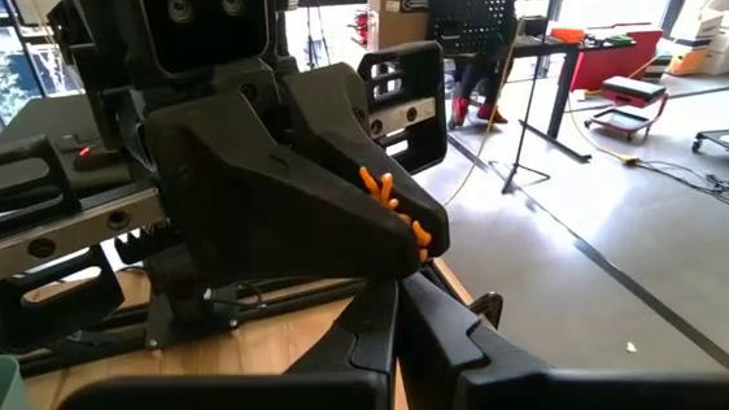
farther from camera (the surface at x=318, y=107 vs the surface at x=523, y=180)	the surface at x=523, y=180
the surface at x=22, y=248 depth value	0.11m
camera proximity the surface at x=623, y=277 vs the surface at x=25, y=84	the surface at x=623, y=277
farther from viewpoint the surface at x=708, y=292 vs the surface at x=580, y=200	the surface at x=580, y=200
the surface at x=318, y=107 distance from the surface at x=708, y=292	2.34m
